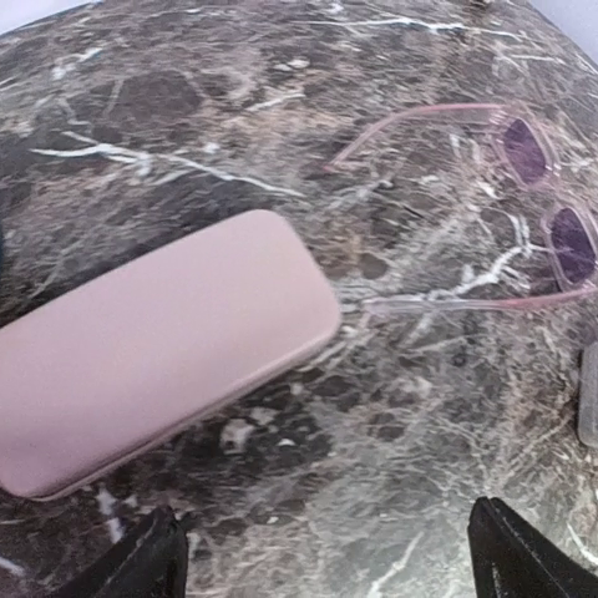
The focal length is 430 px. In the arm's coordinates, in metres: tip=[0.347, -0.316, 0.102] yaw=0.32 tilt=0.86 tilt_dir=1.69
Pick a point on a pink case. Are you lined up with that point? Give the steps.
Pink case: pixel (128, 358)
Where the gripper would land if it went straight down: (283, 507)
Offset right in the picture ≈ -0.065 m
Offset up in the picture ≈ 0.054 m
Picture right, in the arm's axes = (cos(yaw), sin(yaw)) = (cos(0.32), sin(0.32)) = (0.949, 0.315)
Picture up, in the arm's axes = (-sin(yaw), cos(yaw)) = (-0.315, 0.949)
Move = offset right · picture right + offset up · picture up = -0.065 · (0.949, 0.315) + 0.054 · (-0.315, 0.949) = (-0.079, 0.031) m
Goal = tip + move = (0.347, -0.316) + (-0.079, 0.031) = (0.268, -0.285) m
Length of the move = √((-0.079)² + 0.031²) = 0.085 m
Lined up (within 0.02 m)? 0.085 ≥ 0.02, so no
